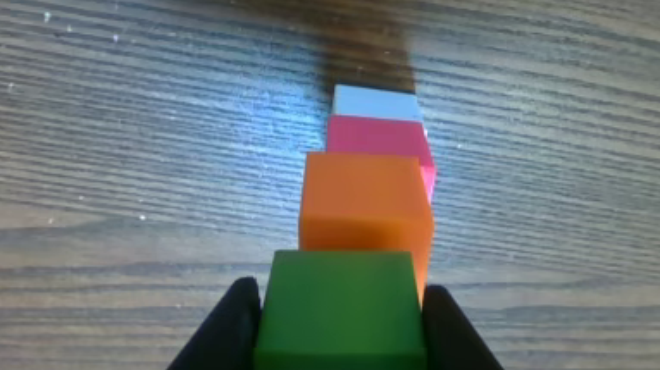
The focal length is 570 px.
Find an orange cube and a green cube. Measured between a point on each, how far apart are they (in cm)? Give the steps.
Orange cube: at (366, 212), depth ≈ 11.2 cm
Green cube: at (338, 355), depth ≈ 7.8 cm
Offset in the image plane ≈ 1.6 cm
Depth offset = 11.2 − 7.8 = 3.4 cm
Total distance = √(offset in the image plane² + depth offset²) = √(1.6² + 3.4²) = 3.8 cm
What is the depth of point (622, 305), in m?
0.215
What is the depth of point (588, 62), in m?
0.174
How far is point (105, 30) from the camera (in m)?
0.168
